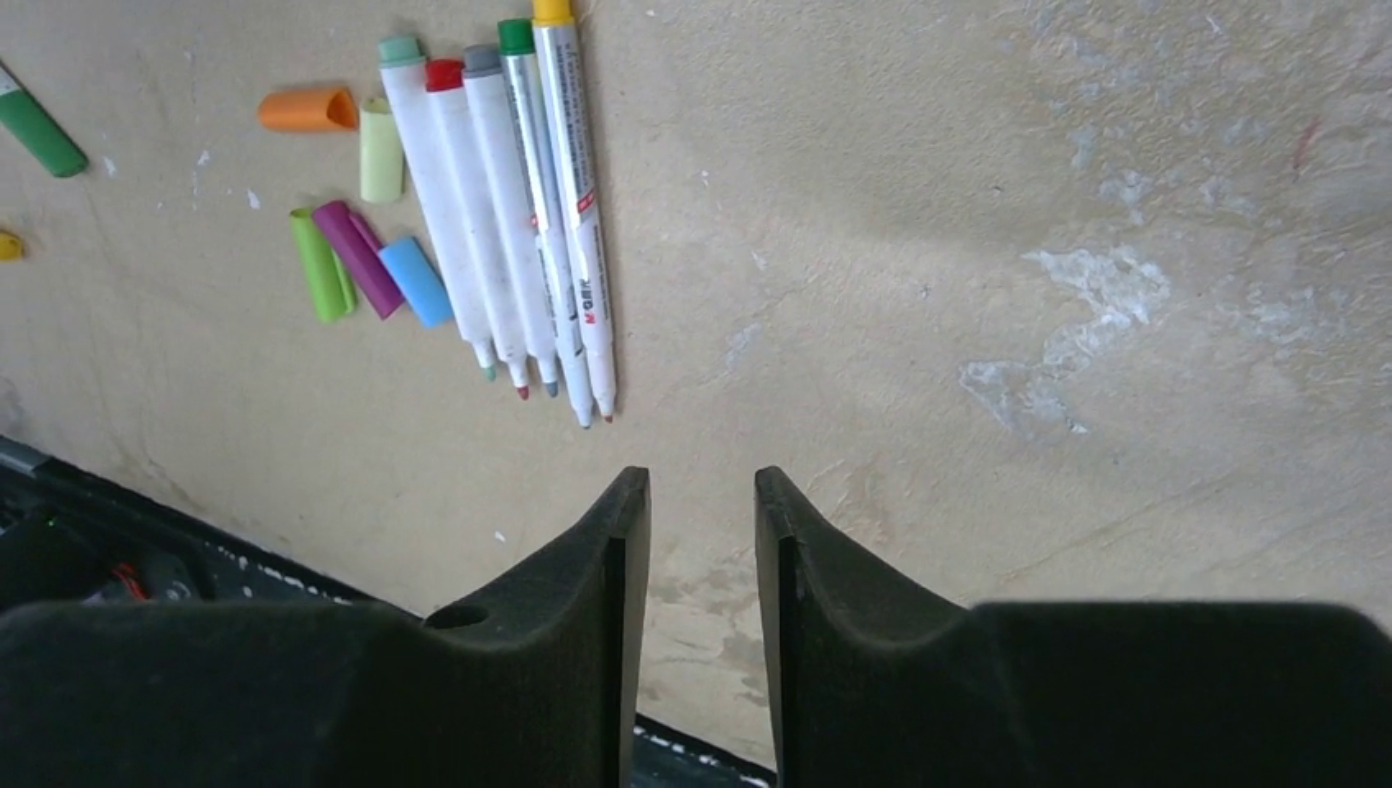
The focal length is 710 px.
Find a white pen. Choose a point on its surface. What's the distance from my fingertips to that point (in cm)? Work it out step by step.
Where the fingertips would meet: pixel (701, 479), depth ≈ 15.0 cm
White pen: pixel (447, 99), depth ≈ 19.3 cm
Forward = object depth - fingertip depth = 19.3 - 15.0 = 4.3 cm
Right of the fingertips ≈ -7.0 cm
Down from the fingertips ≈ -9.9 cm
Distance = sqrt(forward^2 + right^2 + down^2) = sqrt(4.3^2 + (-7.0)^2 + (-9.9)^2) = 12.9 cm
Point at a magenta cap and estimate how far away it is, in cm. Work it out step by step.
Pixel: (350, 237)
Opposite edges: (328, 203), (397, 306)
Size in the image = sqrt((397 - 328)^2 + (306 - 203)^2) = 124 px
True size ≈ 4.0 cm
Depth = focal length * true size / size in the image = 710 * 4.0 / 124 = 22.9 cm
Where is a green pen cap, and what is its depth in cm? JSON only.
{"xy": [509, 45], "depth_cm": 18.0}
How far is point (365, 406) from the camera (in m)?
0.301
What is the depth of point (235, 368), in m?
0.320
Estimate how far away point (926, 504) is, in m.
0.227
